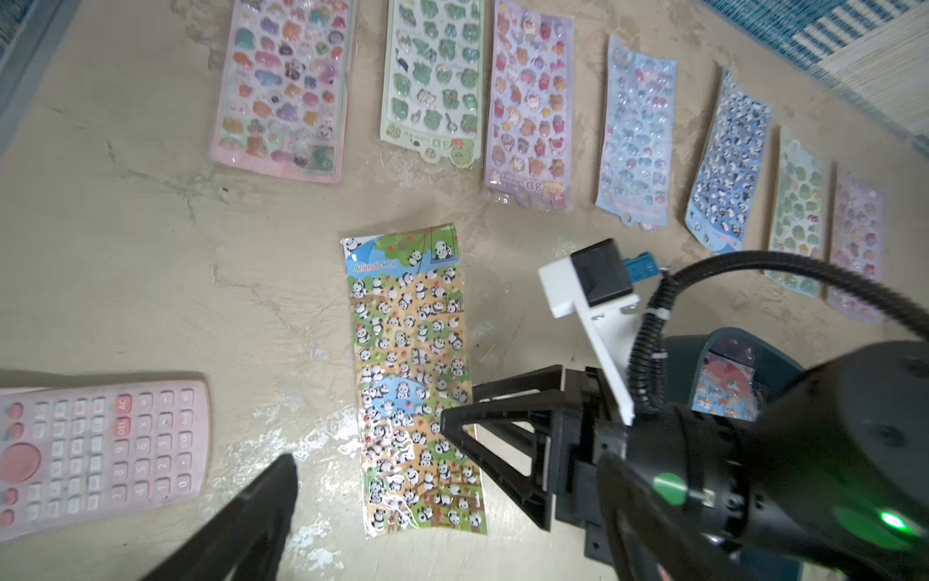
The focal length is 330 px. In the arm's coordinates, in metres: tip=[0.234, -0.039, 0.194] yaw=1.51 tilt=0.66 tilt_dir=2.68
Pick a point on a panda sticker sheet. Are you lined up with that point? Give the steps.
Panda sticker sheet: pixel (414, 382)
Where the gripper would land, going straight down: (383, 377)
Error right in the image ≈ 0.025 m
Error up in the image ≈ -0.004 m
Image right, in the arm's axes = (cos(yaw), sin(yaw)) = (cos(1.51), sin(1.51)) = (0.061, 0.998)
Image up, in the arm's axes = (-sin(yaw), cos(yaw)) = (-0.998, 0.061)
Move = error right × image right + error up × image up = 0.025 × (0.061, 0.998) + (-0.004) × (-0.998, 0.061) = (0.006, 0.025) m
Target = tip + move = (0.234, -0.039) + (0.006, 0.025) = (0.240, -0.014) m
Length of the move = √(0.006² + 0.025²) = 0.026 m
Lined up (within 0.02 m)? 0.026 ≥ 0.02, so no
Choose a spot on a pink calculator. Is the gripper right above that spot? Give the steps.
Pink calculator: pixel (100, 452)
Where the gripper would land, going straight down: (383, 377)
Error right in the image ≈ -0.177 m
Error up in the image ≈ -0.036 m
Image right, in the arm's axes = (cos(yaw), sin(yaw)) = (cos(1.51), sin(1.51)) = (0.061, 0.998)
Image up, in the arm's axes = (-sin(yaw), cos(yaw)) = (-0.998, 0.061)
Move = error right × image right + error up × image up = -0.177 × (0.061, 0.998) + (-0.036) × (-0.998, 0.061) = (0.025, -0.179) m
Target = tip + move = (0.234, -0.039) + (0.025, -0.179) = (0.259, -0.218) m
Length of the move = √(0.025² + (-0.179)²) = 0.181 m
Lined up (within 0.02 m)? 0.181 ≥ 0.02, so no
